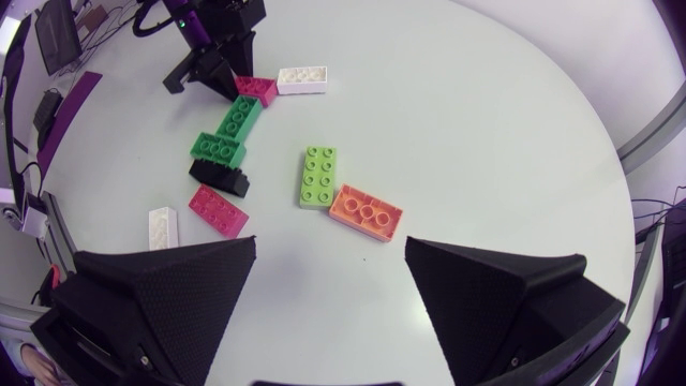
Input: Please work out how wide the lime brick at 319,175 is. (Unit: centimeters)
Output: 3.1 cm
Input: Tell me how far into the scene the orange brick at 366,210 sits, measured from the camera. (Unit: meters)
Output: 0.228 m
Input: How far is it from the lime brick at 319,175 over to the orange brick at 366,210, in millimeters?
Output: 56 mm
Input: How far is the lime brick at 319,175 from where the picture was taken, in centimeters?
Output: 23.9 cm
